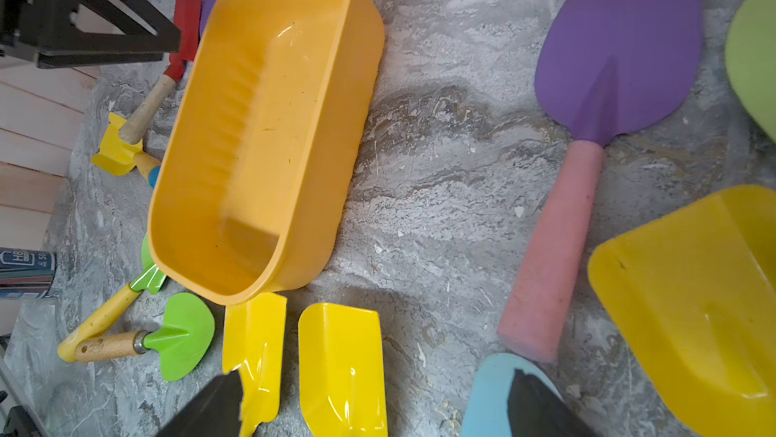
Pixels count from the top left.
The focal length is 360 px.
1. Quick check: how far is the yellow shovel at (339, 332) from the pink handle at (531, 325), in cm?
Roughly 12.4 centimeters.
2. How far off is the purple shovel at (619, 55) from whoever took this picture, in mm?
Close to 191 millimeters.
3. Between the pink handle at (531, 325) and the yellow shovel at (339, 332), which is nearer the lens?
The pink handle is in front.
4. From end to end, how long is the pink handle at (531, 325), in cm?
It measures roughly 10.6 centimeters.
